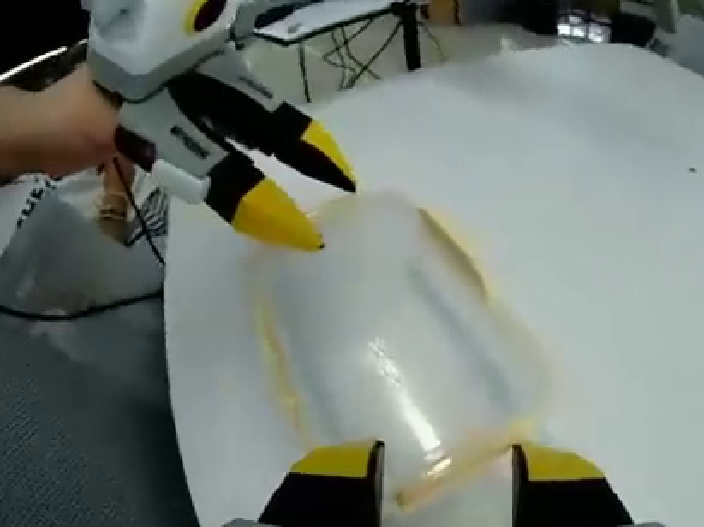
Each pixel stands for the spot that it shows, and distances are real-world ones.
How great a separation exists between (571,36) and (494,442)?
5.009 metres

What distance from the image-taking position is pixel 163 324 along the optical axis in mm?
342

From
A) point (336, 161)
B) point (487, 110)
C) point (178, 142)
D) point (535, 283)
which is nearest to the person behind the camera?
point (178, 142)

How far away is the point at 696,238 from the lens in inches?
8.73

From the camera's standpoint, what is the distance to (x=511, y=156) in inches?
14.11

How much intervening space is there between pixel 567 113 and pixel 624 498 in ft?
1.554

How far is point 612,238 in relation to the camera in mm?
249

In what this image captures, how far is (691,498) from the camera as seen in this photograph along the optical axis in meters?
0.104

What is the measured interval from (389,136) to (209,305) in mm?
295

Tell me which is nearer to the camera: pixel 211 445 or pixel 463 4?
pixel 211 445

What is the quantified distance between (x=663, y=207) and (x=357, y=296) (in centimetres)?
30.8

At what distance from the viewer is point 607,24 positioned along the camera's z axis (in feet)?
10.069

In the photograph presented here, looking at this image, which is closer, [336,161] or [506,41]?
[336,161]

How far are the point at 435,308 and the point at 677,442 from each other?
7.51 inches

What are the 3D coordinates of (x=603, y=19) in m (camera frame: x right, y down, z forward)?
(2.999, -3.358, 3.105)

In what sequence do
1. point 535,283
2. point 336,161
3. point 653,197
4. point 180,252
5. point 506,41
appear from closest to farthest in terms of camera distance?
point 336,161 < point 535,283 < point 653,197 < point 180,252 < point 506,41

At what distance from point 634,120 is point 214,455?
626 millimetres

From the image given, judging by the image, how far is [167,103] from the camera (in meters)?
0.156

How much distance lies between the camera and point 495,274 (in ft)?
0.839

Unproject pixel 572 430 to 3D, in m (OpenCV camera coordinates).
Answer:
(0.123, 0.097, 0.165)

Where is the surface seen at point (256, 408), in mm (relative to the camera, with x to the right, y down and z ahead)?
(-71, 97, 233)

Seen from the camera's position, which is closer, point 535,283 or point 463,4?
point 535,283

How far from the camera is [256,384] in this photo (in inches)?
9.70
